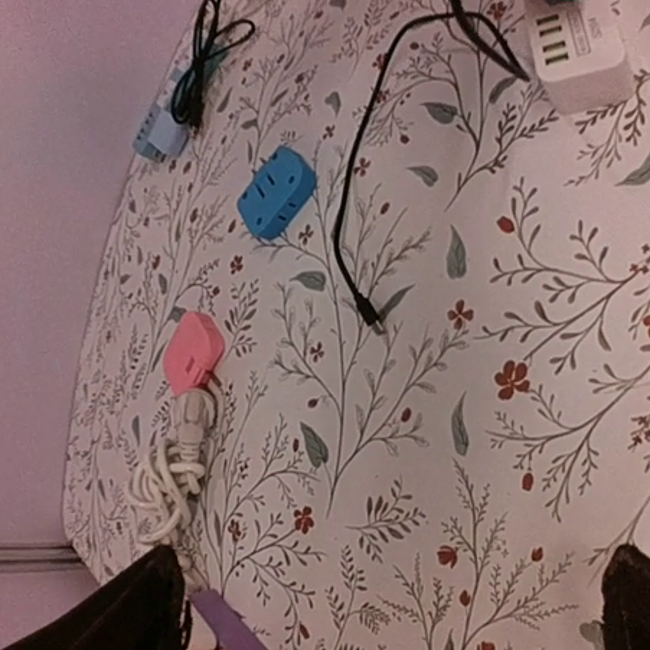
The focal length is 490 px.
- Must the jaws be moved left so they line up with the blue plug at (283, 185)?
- yes
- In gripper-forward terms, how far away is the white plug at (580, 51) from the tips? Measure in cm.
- about 18.9 cm
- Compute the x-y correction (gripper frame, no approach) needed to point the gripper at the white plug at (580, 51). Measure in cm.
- 9.5 cm right, 12.6 cm up
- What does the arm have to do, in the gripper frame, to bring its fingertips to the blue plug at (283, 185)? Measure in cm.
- 8.1 cm left, 3.7 cm up, 29.4 cm forward
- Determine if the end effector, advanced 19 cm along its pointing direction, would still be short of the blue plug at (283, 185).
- yes
